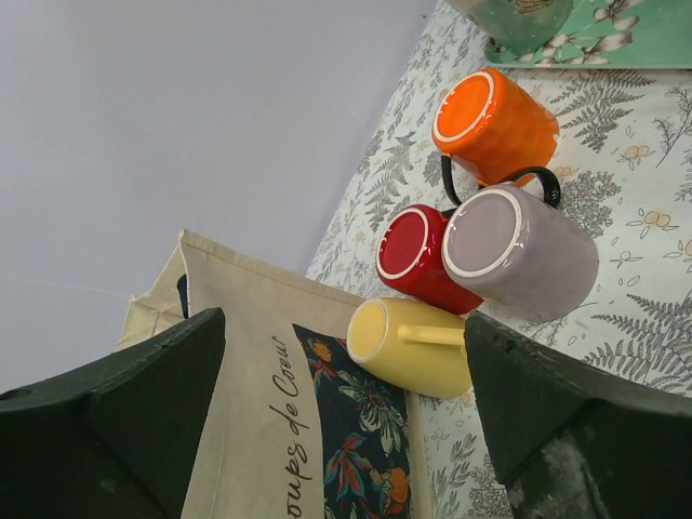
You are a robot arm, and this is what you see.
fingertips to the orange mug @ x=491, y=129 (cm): 27.7
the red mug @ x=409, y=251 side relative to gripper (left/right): right
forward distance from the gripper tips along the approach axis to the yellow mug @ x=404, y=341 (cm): 8.8
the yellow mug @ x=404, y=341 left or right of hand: right
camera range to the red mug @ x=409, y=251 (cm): 37.4
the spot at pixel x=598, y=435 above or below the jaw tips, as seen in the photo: below
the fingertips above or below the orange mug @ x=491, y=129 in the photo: below
